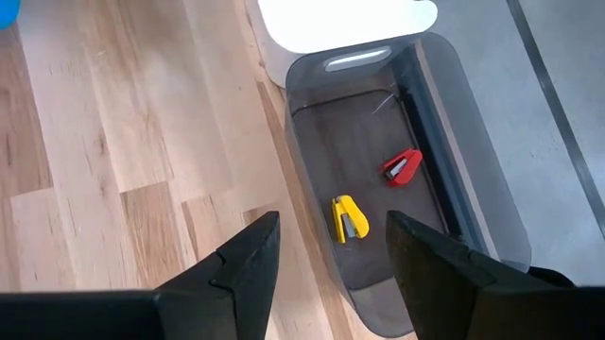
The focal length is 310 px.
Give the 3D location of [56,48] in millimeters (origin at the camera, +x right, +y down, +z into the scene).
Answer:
(-213, -103, 256)

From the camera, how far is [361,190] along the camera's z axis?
0.938 ft

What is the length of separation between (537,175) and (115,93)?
163.7 centimetres

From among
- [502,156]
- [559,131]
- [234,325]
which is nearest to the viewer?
[234,325]

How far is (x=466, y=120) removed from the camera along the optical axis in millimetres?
248

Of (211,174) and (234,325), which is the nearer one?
(234,325)

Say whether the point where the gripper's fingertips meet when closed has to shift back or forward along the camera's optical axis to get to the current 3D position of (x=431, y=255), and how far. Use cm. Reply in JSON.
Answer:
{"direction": "back", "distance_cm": 3.5}

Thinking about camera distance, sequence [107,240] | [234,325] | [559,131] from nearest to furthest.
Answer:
1. [234,325]
2. [107,240]
3. [559,131]

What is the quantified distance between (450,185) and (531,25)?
5.708ft

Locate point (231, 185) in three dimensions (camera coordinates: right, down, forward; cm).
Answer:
(-6.7, 1.3, 26.6)

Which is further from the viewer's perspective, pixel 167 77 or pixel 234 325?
pixel 167 77

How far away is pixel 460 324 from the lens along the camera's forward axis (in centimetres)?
6.4

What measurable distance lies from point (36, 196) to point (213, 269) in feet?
0.84

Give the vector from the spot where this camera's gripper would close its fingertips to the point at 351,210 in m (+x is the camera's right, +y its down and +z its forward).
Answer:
(0.026, 0.015, 0.149)

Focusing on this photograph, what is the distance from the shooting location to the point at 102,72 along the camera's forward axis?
0.854 feet

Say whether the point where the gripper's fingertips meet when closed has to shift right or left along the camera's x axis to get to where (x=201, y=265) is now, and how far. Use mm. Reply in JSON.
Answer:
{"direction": "left", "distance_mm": 34}

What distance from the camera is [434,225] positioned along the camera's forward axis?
0.960ft

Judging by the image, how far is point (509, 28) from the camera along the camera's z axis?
4.853 feet

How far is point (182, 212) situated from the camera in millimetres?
254

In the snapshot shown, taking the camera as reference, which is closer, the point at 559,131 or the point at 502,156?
the point at 502,156

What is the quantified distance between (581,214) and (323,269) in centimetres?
166.9

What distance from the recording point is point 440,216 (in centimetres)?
29.3

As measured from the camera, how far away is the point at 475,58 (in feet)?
4.61

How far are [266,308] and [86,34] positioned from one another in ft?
0.98

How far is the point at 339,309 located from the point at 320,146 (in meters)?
0.14

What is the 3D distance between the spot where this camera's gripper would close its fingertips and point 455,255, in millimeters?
45

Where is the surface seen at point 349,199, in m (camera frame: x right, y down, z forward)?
(0.035, 0.025, 0.260)
